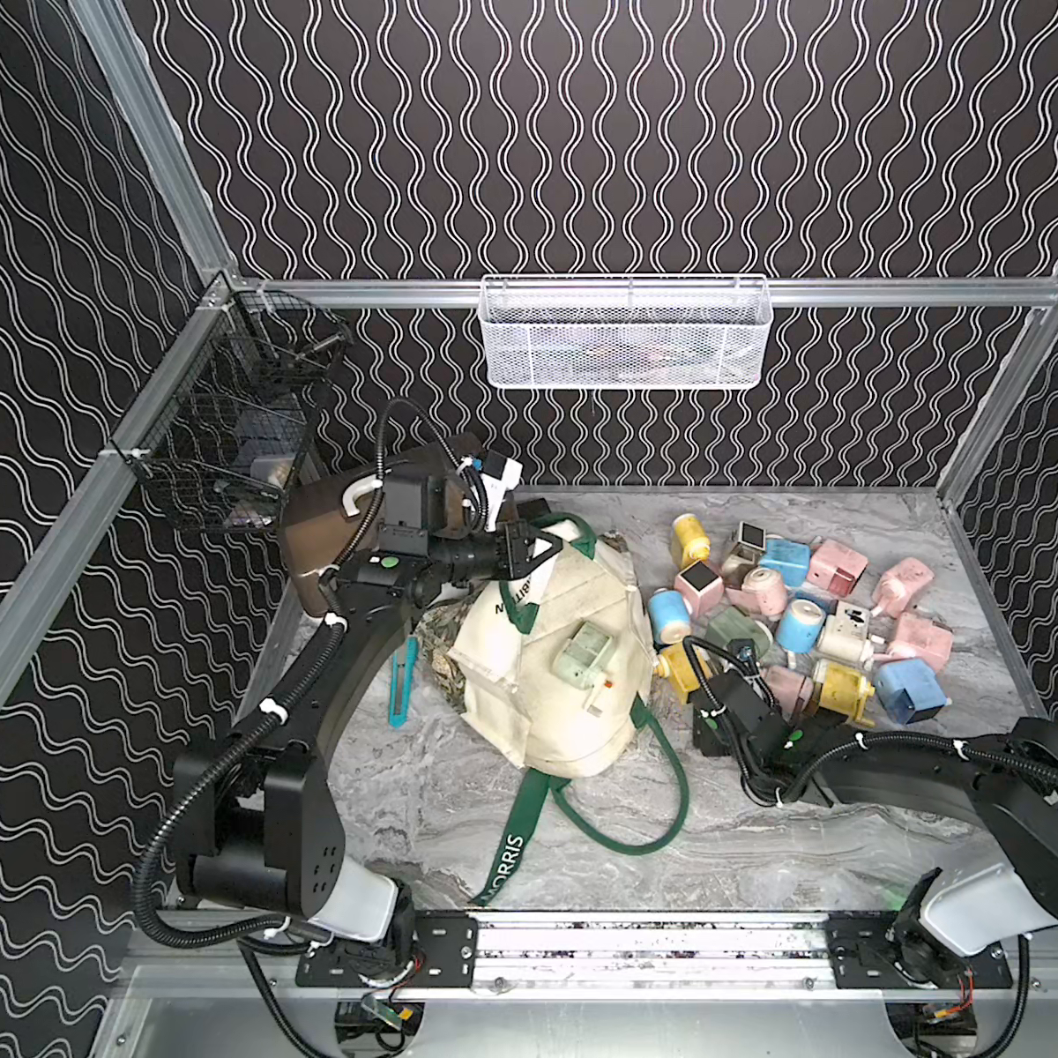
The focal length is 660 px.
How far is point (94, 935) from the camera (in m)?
0.719
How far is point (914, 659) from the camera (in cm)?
95.8
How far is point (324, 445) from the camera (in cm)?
119.2
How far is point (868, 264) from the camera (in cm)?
94.6
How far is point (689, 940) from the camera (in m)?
0.771
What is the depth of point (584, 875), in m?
0.818
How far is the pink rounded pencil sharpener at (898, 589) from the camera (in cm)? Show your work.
Physical size ~ 10.9 cm
Opposite edges: (873, 615), (924, 563)
Size in pixels = sqrt((924 - 873)**2 + (615 - 563)**2) = 73 px
Depth = focal length * physical size / size in pixels = 660 * 10.9 / 73 = 98.5 cm
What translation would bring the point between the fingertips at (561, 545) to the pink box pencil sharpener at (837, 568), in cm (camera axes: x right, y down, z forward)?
42.7, 3.2, 24.9
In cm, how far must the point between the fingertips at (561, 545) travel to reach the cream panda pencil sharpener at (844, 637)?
46.7
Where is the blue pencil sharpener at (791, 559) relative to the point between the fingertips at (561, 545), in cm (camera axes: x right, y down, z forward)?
35.5, 1.7, 25.2
